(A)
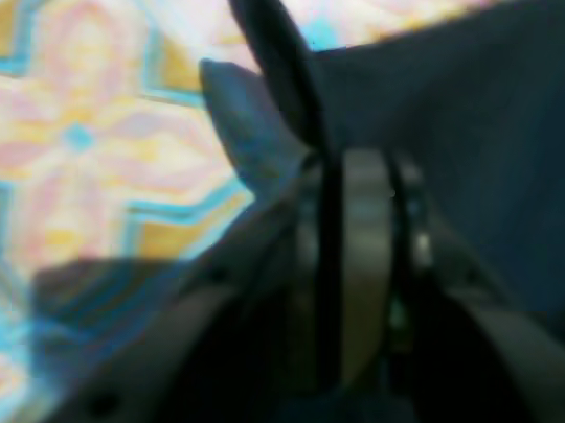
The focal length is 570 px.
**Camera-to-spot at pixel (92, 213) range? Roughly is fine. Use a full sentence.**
By my estimate, the spot at pixel (92, 213) is 16cm from the camera.

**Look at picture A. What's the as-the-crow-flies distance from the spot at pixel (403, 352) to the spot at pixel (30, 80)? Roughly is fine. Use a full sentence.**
distance from the spot at pixel (403, 352) to the spot at pixel (30, 80) is roughly 12cm

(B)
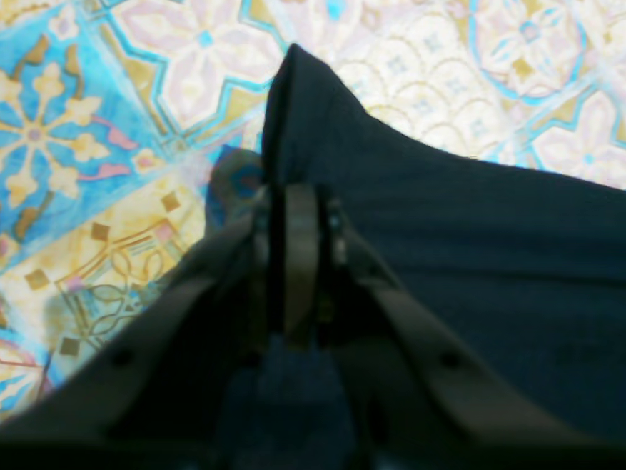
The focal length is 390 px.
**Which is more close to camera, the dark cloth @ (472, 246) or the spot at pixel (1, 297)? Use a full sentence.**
Weighing the dark cloth @ (472, 246) against the spot at pixel (1, 297) for camera distance, the nearer is the spot at pixel (1, 297).

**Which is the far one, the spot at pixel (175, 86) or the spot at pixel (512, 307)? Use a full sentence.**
Of the spot at pixel (175, 86) and the spot at pixel (512, 307), the one farther from the camera is the spot at pixel (512, 307).

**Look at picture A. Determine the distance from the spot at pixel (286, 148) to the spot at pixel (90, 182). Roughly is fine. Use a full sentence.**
The direct distance between the spot at pixel (286, 148) and the spot at pixel (90, 182) works out to 5cm.

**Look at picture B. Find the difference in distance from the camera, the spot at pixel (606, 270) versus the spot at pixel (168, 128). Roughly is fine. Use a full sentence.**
From the viewpoint, the spot at pixel (606, 270) is farther than the spot at pixel (168, 128) by approximately 5cm.

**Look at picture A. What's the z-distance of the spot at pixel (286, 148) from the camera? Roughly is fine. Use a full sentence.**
The range from the camera to the spot at pixel (286, 148) is 17cm.

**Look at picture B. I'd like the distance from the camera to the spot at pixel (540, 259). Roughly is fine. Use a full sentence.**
From where the picture was taken, the spot at pixel (540, 259) is about 22cm away.

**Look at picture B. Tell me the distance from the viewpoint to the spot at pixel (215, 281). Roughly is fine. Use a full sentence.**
The distance between the lens and the spot at pixel (215, 281) is 8cm.

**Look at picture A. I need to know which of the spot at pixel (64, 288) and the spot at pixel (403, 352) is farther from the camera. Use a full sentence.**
Between the spot at pixel (64, 288) and the spot at pixel (403, 352), the object deeper in the scene is the spot at pixel (64, 288).

